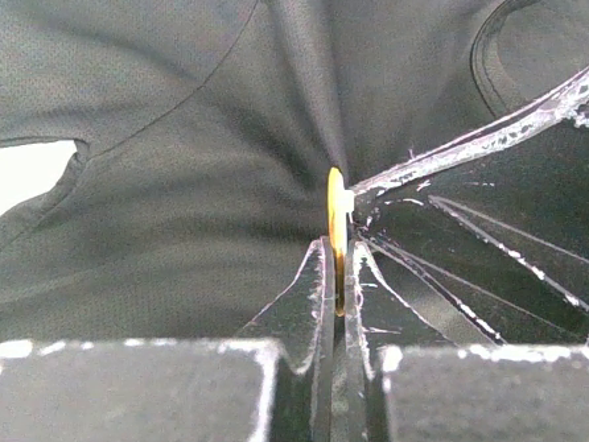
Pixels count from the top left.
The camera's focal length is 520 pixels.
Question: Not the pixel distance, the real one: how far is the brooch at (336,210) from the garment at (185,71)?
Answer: 0.082 metres

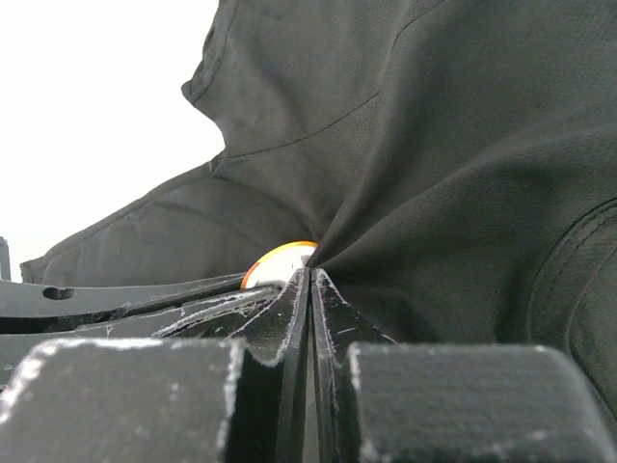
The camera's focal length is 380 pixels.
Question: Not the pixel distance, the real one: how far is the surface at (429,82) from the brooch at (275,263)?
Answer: 0.085 metres

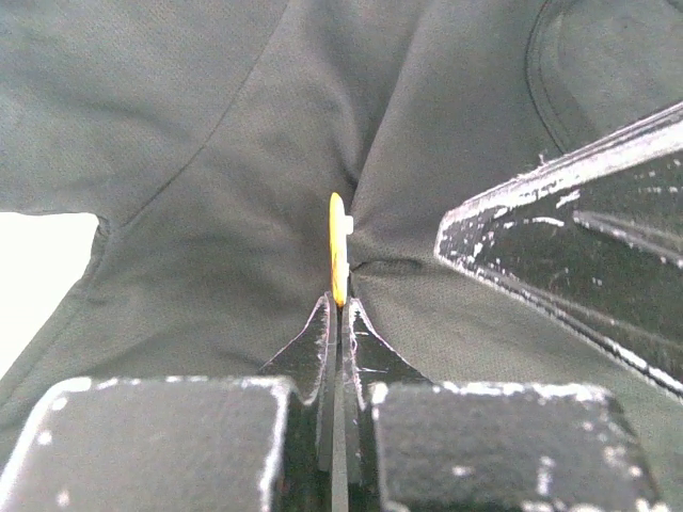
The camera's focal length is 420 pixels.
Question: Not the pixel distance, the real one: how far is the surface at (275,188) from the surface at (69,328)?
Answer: 0.099 metres

